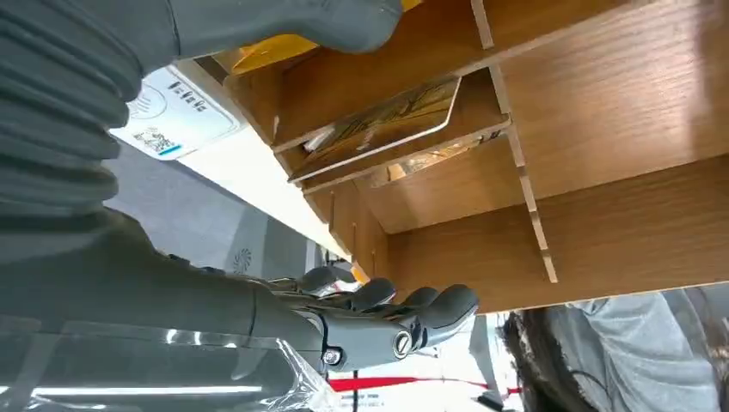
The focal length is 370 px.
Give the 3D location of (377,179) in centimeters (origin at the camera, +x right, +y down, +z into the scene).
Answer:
(0.8, -1.8, 22.9)

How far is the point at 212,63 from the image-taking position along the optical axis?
0.209 meters

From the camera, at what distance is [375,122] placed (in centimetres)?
13.1

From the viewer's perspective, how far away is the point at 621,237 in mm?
198

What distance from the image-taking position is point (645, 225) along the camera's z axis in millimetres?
196

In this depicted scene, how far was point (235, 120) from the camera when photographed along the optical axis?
0.740 ft

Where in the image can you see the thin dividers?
[523, 174]

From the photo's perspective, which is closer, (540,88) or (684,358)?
(540,88)

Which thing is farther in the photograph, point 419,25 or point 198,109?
point 198,109

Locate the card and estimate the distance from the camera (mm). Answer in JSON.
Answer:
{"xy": [378, 129], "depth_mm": 121}

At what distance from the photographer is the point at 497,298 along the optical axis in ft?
0.699

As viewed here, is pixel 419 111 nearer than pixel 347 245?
Yes

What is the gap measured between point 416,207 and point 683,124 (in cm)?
14.5

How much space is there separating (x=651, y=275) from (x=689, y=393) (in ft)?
1.443

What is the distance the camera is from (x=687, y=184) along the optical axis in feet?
0.642

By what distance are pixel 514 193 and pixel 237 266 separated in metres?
1.098

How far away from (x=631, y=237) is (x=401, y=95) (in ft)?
0.496

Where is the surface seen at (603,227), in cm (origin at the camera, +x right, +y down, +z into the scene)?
(13.3, 1.0, 20.5)

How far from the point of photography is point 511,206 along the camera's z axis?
9.22 inches
